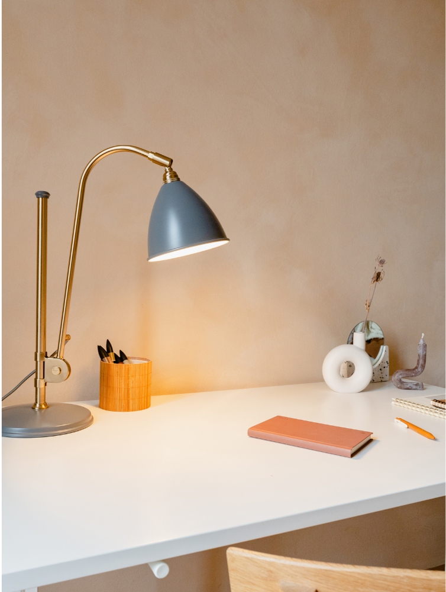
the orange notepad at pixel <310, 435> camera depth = 1234 mm
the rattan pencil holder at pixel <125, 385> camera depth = 1383 mm
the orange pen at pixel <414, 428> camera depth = 1305 mm
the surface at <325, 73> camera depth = 1756 mm
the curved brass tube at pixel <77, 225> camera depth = 1305 mm
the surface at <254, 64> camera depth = 1655 mm
